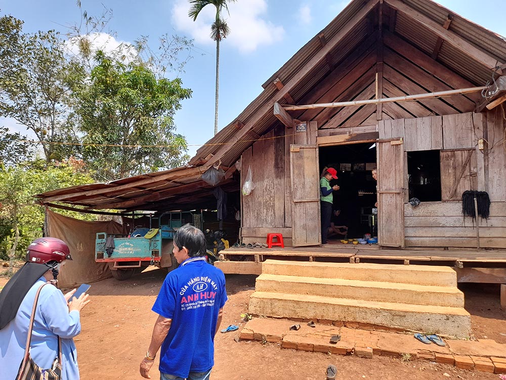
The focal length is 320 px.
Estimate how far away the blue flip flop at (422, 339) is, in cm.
442.2
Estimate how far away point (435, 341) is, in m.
4.344
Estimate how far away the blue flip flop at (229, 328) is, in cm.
541.4
